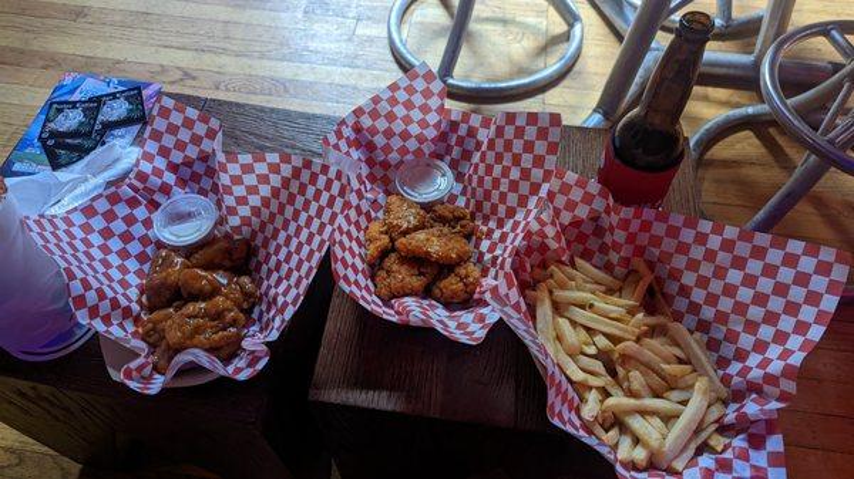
Q1. Find the true width of the red and white checkered paper at [246, 211].
A1. About 27.8cm, judging by the image.

Q2. Find the true width of the beer bottle at [656, 121].
A2. About 5.4cm, judging by the image.

Q3. Find the true width of the white plastic lid on cup at [185, 221].
A3. About 6.4cm, judging by the image.

Q4. How long does the pile of french fries at [631, 363] measure from end to end?
A4. It's 20.2cm long.

